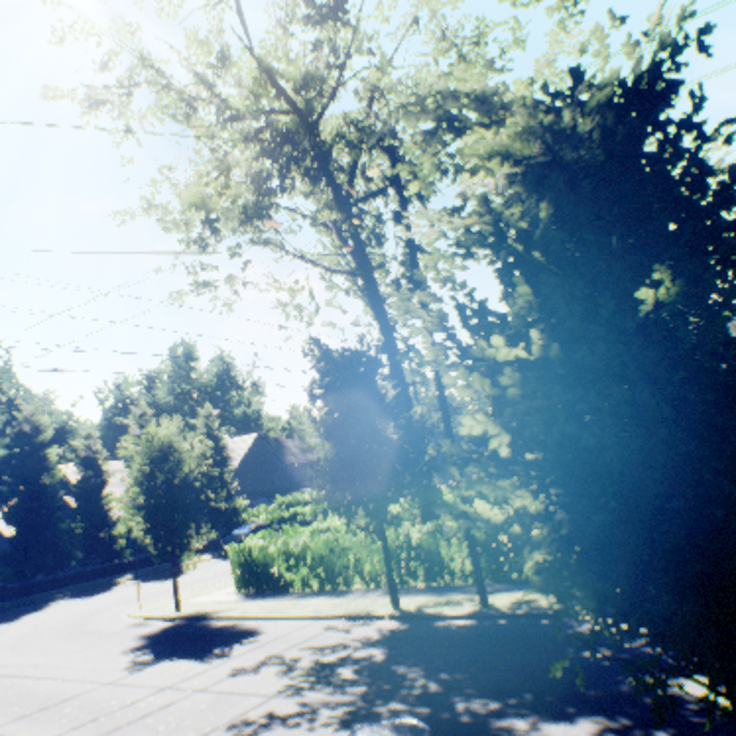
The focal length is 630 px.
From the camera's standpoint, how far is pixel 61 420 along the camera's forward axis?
4030 cm

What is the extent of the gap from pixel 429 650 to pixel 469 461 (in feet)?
30.3

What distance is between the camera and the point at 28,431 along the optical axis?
111 feet

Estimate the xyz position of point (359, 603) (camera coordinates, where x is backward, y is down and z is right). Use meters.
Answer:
(-17.80, 6.46, -0.36)

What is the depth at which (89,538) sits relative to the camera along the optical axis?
3676 cm

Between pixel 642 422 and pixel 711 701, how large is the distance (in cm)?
228

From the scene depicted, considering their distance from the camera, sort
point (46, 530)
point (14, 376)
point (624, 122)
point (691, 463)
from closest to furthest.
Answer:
1. point (691, 463)
2. point (624, 122)
3. point (46, 530)
4. point (14, 376)

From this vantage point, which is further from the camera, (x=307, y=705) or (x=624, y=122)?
(x=307, y=705)

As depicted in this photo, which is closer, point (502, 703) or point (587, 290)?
point (587, 290)

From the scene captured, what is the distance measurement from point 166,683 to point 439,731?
21.0ft

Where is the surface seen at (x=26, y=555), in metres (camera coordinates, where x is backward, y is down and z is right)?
(-32.83, 10.28, -18.80)

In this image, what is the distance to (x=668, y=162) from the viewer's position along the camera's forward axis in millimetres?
4602

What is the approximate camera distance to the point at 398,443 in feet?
53.5

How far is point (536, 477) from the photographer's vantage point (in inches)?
188

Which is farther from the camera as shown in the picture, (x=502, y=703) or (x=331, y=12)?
(x=331, y=12)

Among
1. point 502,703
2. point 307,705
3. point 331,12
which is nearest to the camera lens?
point 502,703

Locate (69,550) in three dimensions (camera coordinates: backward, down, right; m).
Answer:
(-33.49, 10.06, -16.62)

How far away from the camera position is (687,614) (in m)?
4.06

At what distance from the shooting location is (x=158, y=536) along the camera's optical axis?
20.2 metres

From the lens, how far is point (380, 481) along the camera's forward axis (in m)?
16.3

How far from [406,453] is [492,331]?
11917 mm

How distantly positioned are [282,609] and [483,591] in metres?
6.24

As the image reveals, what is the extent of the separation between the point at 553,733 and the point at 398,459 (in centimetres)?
878
